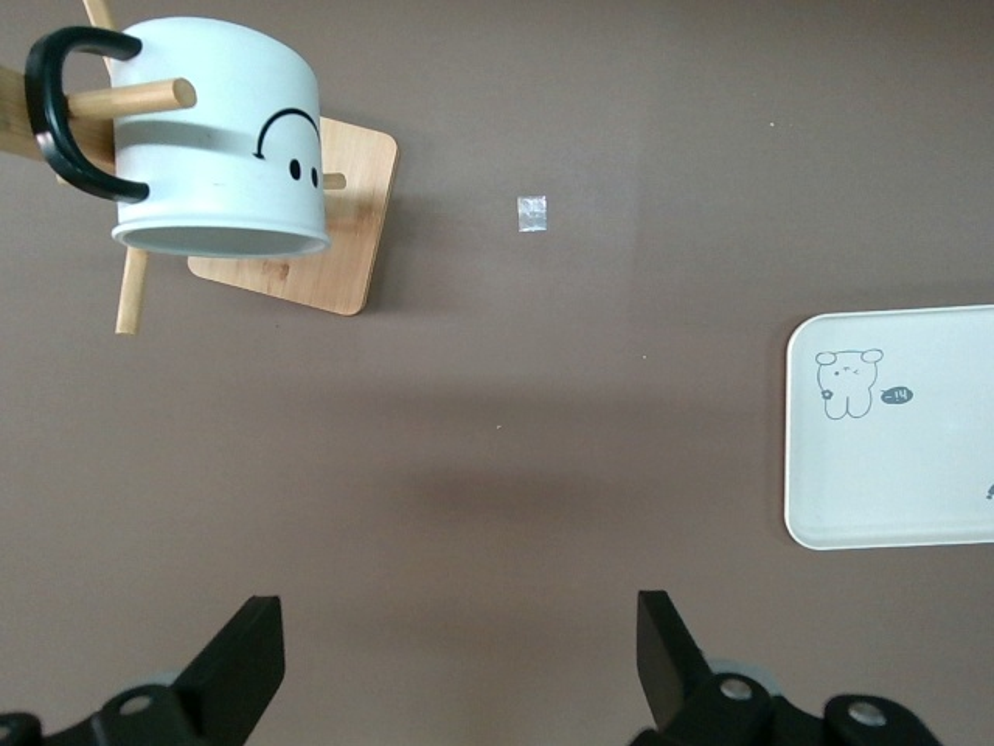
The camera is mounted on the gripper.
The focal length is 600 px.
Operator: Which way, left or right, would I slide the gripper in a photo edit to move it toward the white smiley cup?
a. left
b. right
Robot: a.
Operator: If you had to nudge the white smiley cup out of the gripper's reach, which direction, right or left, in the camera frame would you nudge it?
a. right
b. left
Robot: b.
